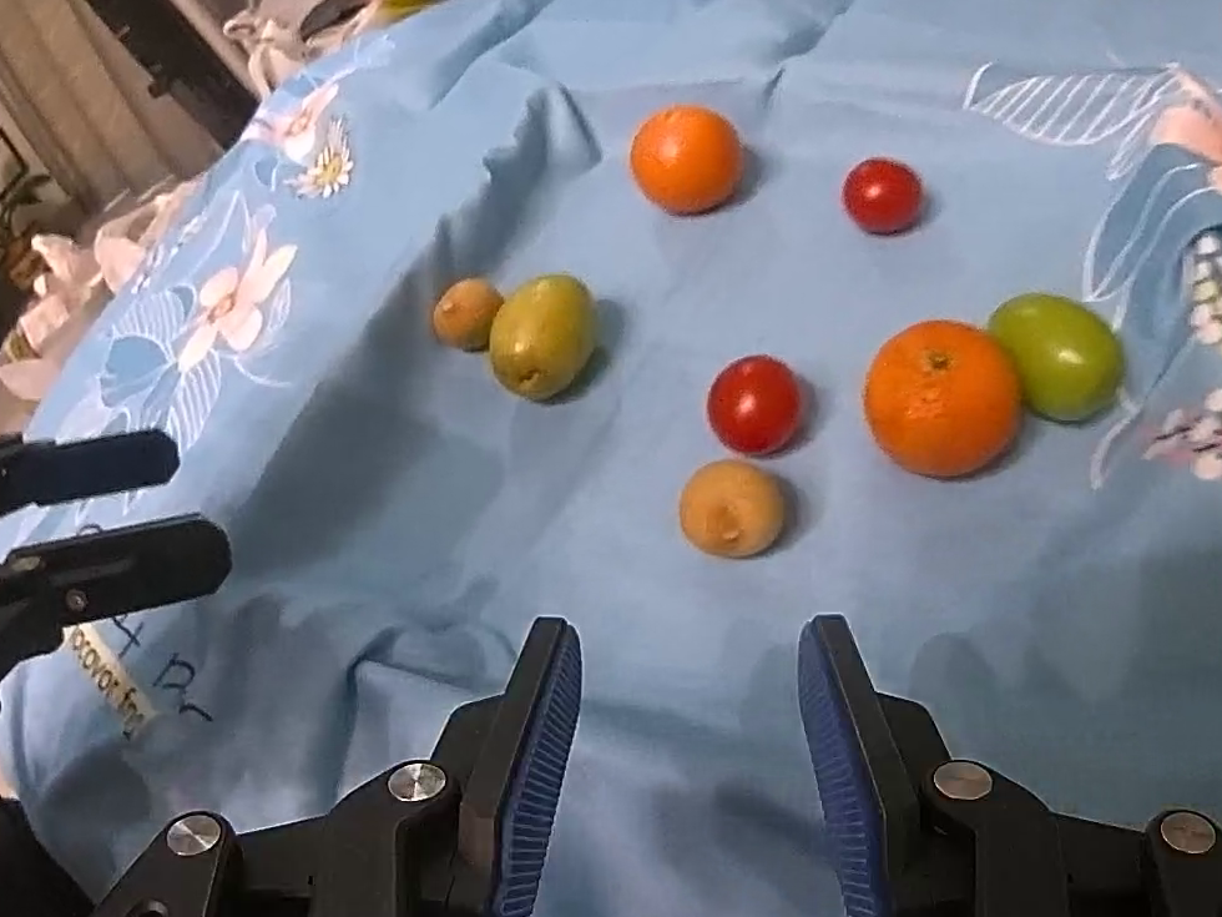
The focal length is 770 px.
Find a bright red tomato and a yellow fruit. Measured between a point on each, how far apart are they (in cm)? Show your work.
Bright red tomato: pixel (751, 402), depth ≈ 21.2 cm
Yellow fruit: pixel (731, 504), depth ≈ 19.2 cm
Difference in the image plane ≈ 2.7 cm
Depth difference = 21.2 - 19.2 = 2.0 cm
Straight-line distance = sqrt(difference in the image plane^2 + depth difference^2) = sqrt(2.7^2 + 2.0^2) = 3.4 cm
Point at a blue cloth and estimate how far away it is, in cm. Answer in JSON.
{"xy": [1125, 104], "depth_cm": 24.9}
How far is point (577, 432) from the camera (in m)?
0.246
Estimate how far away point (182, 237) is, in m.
0.417
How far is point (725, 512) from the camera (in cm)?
19.2
